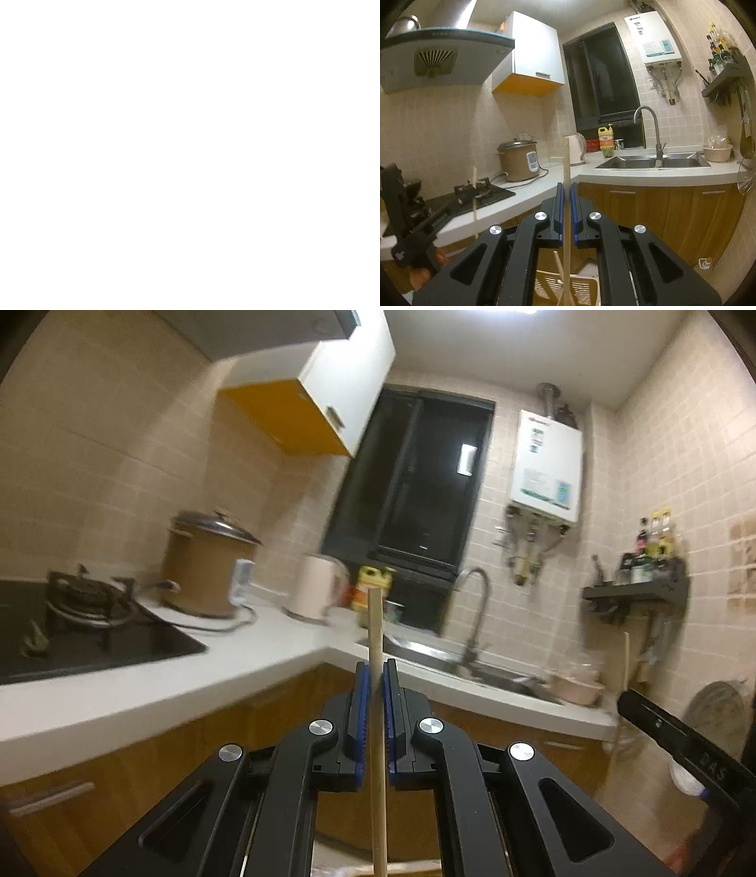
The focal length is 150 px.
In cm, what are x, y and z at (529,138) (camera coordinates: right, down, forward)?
(-35.5, -13.2, 129.1)

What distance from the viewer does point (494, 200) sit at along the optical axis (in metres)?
0.544

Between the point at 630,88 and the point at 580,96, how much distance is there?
56.8cm

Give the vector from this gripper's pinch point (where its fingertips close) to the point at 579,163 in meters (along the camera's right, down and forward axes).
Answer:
(0.086, 0.039, 0.966)

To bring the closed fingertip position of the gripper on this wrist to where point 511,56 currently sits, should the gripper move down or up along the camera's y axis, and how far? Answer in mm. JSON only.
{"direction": "up", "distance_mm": 700}

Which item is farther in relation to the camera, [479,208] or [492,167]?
[492,167]

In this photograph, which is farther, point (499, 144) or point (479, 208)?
point (499, 144)

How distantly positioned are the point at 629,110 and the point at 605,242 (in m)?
1.322

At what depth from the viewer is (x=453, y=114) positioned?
76.8 cm

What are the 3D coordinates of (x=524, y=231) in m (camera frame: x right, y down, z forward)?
(-0.023, 0.041, 0.066)

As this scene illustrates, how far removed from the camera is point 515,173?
0.829 m

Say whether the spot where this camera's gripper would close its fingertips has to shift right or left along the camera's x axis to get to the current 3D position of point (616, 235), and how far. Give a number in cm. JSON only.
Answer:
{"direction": "right", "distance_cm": 2.4}

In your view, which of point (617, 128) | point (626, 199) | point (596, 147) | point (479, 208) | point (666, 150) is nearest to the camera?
point (479, 208)

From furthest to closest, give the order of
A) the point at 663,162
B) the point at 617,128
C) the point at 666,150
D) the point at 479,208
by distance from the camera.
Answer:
1. the point at 617,128
2. the point at 666,150
3. the point at 663,162
4. the point at 479,208

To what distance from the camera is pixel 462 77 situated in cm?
69.4

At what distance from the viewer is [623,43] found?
1004mm

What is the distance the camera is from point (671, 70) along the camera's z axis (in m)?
0.791

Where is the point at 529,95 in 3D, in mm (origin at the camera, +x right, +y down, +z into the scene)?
(-375, -557, 1301)

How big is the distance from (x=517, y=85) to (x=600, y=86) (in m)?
0.804

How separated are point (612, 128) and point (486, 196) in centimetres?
119.0

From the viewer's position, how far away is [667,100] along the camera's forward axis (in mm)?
913

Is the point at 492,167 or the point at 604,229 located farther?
the point at 492,167

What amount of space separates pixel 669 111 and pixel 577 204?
122.2 cm

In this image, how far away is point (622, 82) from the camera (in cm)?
116.9

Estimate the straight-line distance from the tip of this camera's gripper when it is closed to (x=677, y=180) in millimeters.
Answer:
626

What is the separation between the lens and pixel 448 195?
609mm

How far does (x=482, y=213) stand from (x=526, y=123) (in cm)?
97.1
